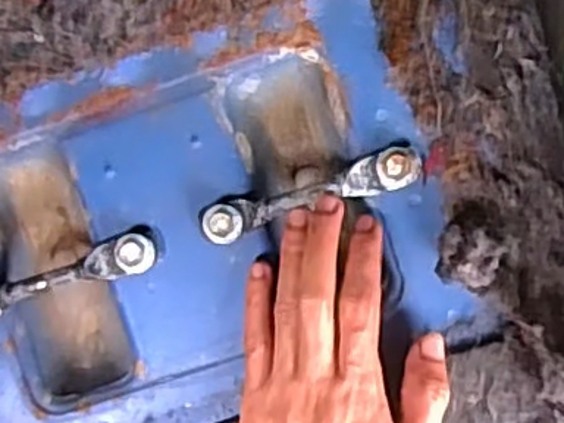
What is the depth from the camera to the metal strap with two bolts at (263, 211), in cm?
48.7
